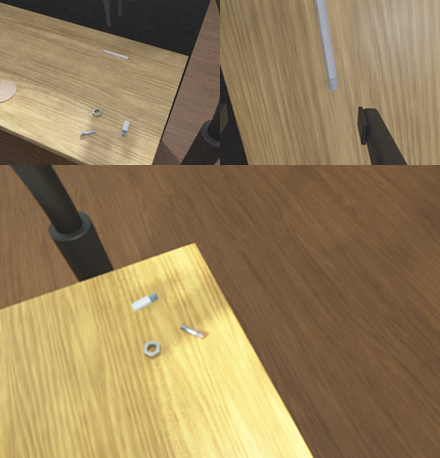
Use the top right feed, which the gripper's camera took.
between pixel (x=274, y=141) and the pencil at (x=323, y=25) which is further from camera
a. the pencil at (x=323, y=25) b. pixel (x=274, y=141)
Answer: b. pixel (x=274, y=141)
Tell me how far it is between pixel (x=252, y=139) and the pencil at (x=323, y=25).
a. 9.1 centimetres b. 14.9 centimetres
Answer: b. 14.9 centimetres
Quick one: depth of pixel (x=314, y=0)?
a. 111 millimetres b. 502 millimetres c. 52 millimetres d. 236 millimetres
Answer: d. 236 millimetres
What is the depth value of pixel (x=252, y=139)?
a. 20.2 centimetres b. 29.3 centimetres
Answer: b. 29.3 centimetres
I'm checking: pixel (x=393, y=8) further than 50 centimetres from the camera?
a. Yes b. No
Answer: b. No
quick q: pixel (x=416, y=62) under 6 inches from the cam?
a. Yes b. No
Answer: b. No
